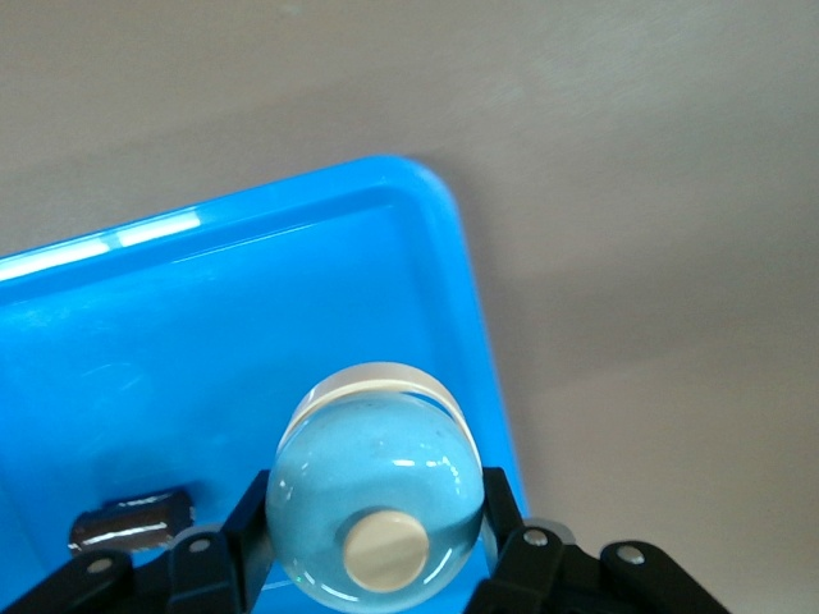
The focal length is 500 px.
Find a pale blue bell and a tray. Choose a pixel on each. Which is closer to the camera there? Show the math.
Pale blue bell: at (374, 476), depth ~ 11.6 cm
Tray: at (256, 320), depth ~ 27.7 cm
Compare the depths: 11.6 < 27.7
Closer: pale blue bell
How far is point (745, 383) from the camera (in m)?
0.29
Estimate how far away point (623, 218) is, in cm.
26.9
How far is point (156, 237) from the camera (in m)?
0.23
